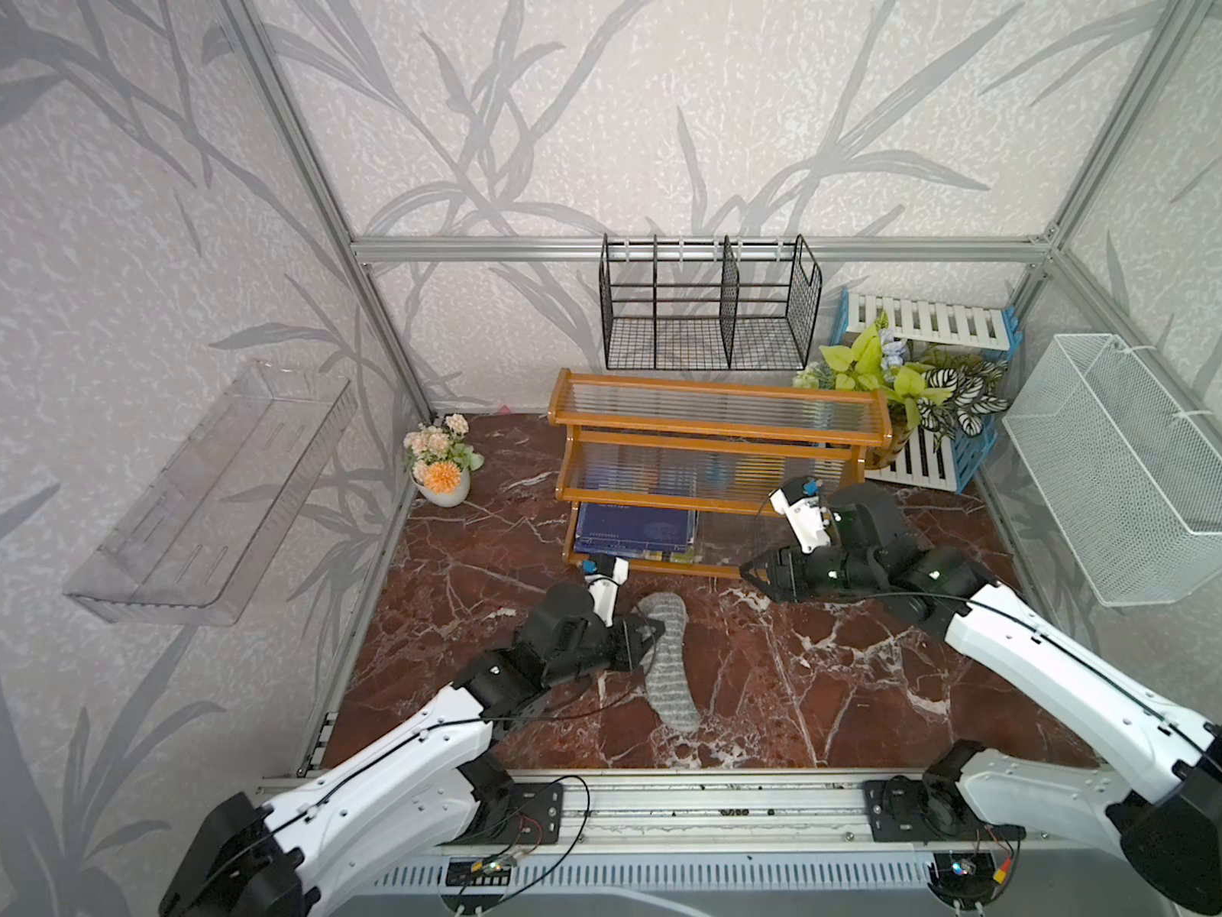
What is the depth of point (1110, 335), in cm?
81.5
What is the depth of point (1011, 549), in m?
1.058
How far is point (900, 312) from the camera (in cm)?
101.2
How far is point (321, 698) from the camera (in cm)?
89.8
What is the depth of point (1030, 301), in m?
1.024
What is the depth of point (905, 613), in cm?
54.5
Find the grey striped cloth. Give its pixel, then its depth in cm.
(675, 706), 73.0 cm
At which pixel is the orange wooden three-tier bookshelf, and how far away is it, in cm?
(655, 474), 107.6 cm
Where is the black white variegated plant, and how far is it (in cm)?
(971, 379), 91.3 cm
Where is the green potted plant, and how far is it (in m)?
(874, 359), 0.943 m
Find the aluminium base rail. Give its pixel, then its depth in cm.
(768, 815), 76.3 cm
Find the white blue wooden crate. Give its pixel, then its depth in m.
(947, 459), 1.126 m
